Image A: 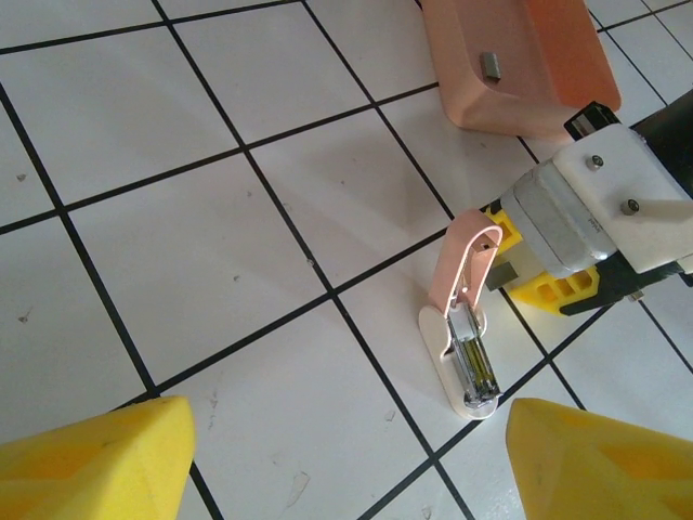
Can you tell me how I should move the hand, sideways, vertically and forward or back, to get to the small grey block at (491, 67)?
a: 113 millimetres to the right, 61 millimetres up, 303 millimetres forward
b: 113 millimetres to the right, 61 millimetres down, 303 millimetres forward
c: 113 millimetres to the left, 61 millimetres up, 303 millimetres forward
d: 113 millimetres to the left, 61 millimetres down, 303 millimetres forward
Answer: a
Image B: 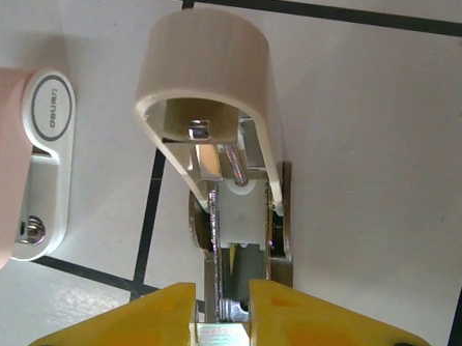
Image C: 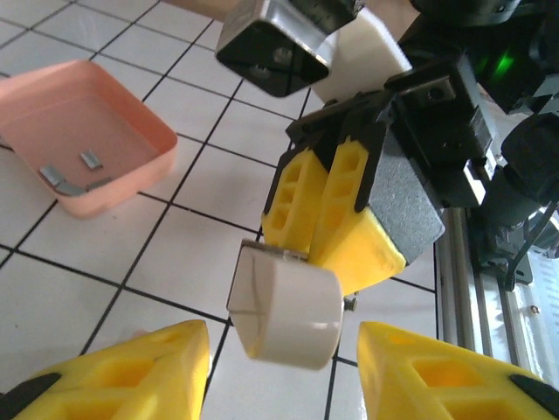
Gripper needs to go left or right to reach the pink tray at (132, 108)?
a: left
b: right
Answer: a
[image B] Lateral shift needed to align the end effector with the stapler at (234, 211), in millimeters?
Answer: 4 millimetres to the right
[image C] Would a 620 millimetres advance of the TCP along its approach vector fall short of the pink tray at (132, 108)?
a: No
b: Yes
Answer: a
